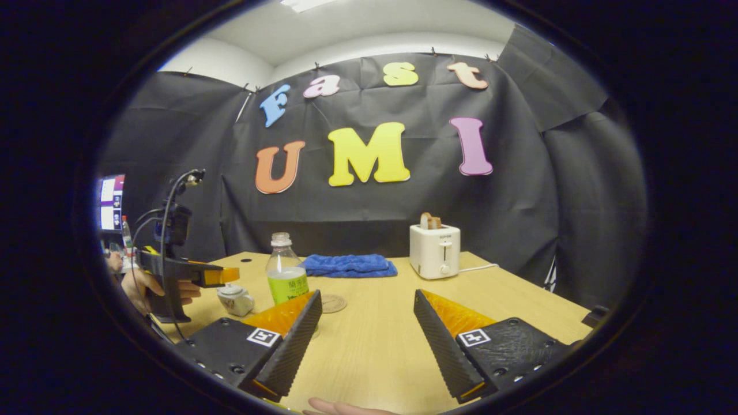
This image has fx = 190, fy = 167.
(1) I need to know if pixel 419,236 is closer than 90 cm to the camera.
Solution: yes
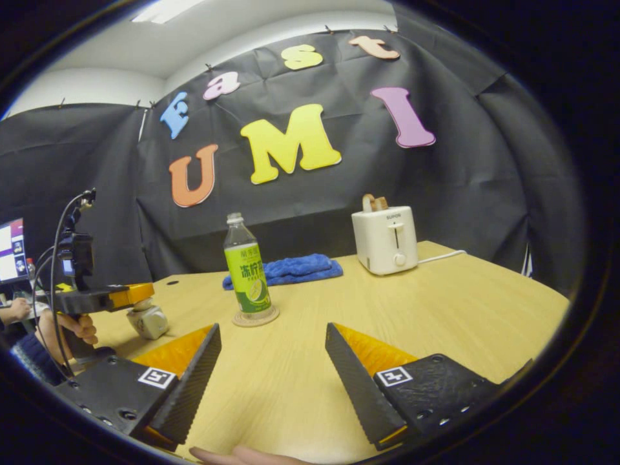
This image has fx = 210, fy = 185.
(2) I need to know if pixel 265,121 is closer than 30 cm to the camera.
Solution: no
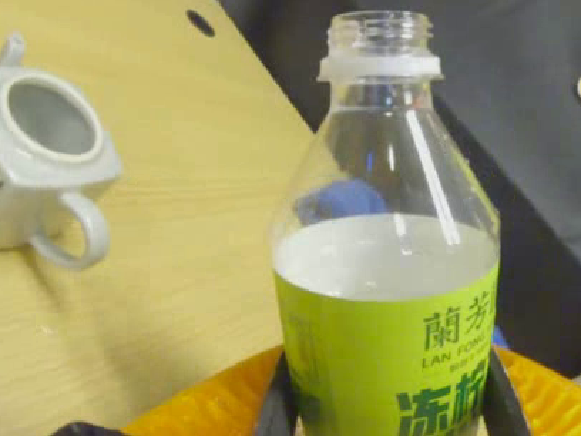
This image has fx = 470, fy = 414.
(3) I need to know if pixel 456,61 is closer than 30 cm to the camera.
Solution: no
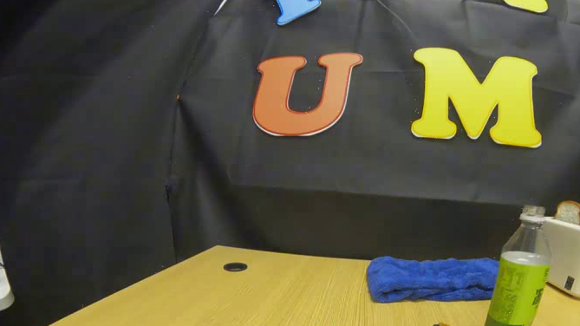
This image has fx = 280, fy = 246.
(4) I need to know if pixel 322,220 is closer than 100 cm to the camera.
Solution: yes
